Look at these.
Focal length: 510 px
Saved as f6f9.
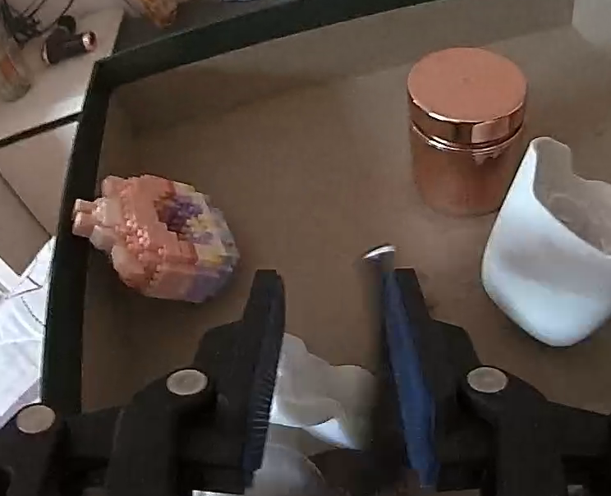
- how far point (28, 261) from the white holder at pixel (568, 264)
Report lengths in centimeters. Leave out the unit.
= 107.4
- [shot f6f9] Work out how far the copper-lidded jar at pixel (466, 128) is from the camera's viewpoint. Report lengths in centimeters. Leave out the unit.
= 15.9
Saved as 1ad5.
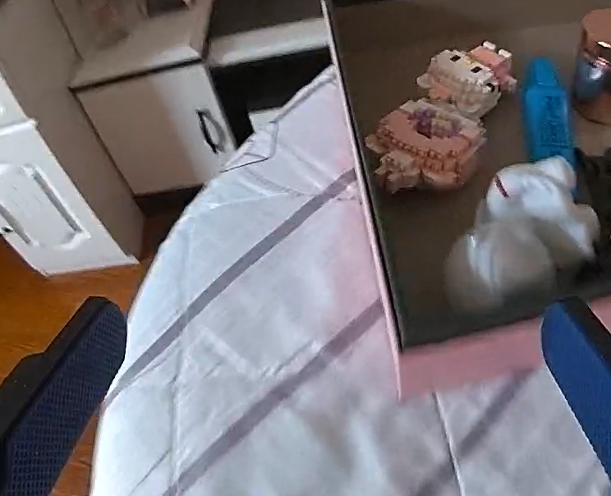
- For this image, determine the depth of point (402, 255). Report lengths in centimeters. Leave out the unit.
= 22.0
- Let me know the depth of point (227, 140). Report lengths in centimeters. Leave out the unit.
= 105.9
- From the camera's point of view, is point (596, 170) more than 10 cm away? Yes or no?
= yes
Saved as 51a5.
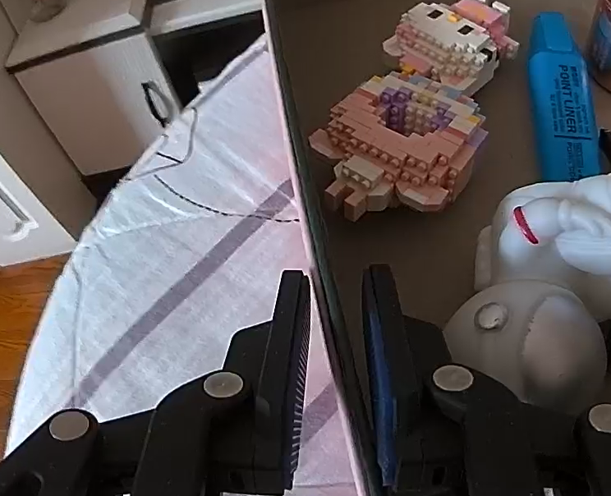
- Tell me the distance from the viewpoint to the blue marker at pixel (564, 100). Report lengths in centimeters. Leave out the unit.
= 16.5
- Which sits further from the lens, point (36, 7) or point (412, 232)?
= point (36, 7)
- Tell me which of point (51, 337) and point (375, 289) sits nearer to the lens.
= point (375, 289)
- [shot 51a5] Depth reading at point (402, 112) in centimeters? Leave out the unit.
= 16.0
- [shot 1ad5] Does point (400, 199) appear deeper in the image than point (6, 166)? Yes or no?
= no
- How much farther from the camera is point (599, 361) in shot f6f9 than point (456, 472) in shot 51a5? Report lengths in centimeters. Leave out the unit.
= 7.7
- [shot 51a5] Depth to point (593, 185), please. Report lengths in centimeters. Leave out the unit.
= 10.8
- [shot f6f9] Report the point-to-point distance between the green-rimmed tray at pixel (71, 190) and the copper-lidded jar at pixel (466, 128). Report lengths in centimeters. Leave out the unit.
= 14.5
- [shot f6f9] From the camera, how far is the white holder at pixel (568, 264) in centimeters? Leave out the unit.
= 12.9
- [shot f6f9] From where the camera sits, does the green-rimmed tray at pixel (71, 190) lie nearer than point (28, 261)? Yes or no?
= yes
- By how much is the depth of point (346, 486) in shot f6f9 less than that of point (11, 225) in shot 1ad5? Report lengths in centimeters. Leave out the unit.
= 87.6
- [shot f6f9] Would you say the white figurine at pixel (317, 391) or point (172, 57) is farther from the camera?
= point (172, 57)
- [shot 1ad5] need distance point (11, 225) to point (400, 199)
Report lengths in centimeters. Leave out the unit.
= 106.0
